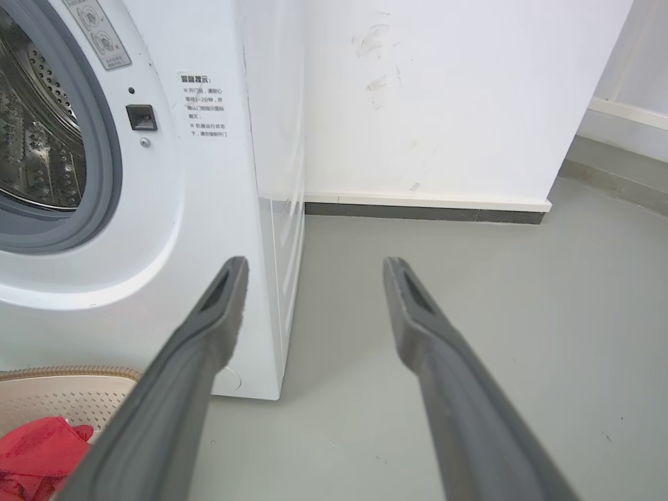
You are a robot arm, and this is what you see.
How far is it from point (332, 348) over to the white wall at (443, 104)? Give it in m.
Roughly 0.62m
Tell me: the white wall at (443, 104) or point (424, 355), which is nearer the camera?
Point (424, 355)
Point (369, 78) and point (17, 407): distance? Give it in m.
Roughly 0.91m
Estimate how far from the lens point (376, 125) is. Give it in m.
Roughly 0.87m
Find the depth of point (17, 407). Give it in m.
Roughly 0.46m
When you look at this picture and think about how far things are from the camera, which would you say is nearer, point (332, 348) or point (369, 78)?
Point (332, 348)
